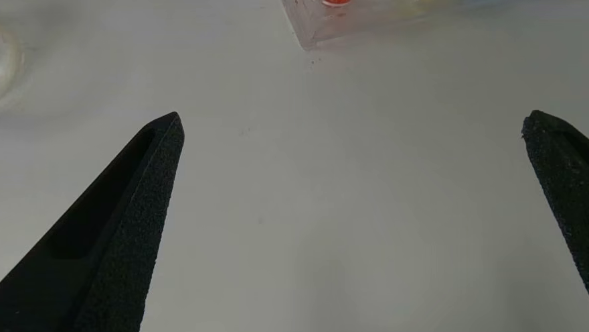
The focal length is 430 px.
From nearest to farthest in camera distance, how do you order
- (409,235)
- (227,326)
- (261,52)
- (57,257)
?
(57,257), (227,326), (409,235), (261,52)

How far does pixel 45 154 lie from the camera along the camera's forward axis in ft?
0.855

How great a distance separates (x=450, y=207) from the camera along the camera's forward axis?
281 mm

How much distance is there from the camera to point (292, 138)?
0.927 ft

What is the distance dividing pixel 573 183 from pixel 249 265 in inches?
7.56

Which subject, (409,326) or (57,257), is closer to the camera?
(57,257)

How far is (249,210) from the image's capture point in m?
0.265

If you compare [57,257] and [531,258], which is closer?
[57,257]

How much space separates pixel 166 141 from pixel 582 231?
9.8cm

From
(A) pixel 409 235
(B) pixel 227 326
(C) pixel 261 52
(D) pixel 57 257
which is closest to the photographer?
(D) pixel 57 257

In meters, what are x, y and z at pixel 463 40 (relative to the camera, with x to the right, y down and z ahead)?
(0.133, -0.098, 0.325)

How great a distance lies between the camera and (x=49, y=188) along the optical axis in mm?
255

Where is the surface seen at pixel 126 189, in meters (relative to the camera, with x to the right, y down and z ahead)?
(-0.035, 0.005, 0.092)

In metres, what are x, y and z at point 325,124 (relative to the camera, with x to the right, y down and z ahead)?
(0.021, -0.028, 0.289)

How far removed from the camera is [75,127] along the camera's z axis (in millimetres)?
268

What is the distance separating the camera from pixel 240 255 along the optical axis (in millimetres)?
256

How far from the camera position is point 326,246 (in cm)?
26.3

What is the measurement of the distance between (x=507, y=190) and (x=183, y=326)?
0.730 ft

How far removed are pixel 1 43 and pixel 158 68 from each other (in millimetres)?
95

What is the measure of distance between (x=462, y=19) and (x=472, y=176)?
0.131m

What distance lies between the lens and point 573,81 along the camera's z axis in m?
0.326

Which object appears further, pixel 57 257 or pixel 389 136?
pixel 389 136

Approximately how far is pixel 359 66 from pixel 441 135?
0.251 ft
